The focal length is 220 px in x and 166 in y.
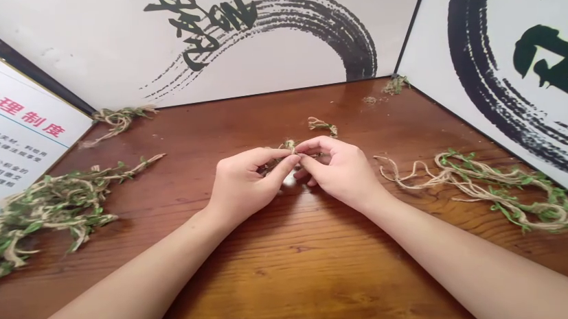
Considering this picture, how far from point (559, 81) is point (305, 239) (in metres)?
0.372

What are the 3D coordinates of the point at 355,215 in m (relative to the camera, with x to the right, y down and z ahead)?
(0.091, 0.092, 0.269)

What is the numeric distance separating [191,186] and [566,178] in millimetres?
493

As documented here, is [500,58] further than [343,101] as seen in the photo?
No

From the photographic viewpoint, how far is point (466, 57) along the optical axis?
306 mm

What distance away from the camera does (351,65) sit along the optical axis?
45.2 cm

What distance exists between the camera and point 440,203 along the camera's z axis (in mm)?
262

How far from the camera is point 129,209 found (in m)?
0.334

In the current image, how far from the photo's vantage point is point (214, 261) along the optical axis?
25.9cm

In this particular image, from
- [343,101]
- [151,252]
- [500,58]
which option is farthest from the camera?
[343,101]

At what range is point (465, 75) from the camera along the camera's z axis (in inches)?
12.55

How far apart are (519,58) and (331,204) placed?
1.117 feet

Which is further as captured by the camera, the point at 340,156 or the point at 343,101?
the point at 343,101

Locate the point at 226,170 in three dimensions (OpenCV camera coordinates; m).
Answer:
(-0.060, 0.016, 0.234)

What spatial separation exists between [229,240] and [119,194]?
8.41 inches

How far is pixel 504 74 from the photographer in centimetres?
26.5

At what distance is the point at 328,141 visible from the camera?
0.268m

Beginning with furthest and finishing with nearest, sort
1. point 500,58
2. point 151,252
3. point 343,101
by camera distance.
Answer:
point 343,101 > point 500,58 > point 151,252

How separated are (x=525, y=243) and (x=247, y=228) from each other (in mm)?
312

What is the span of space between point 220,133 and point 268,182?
0.747 feet

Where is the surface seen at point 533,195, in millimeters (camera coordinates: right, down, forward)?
(322, 62, 261)

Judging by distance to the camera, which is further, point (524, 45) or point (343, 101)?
point (343, 101)

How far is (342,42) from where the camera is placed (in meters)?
0.407
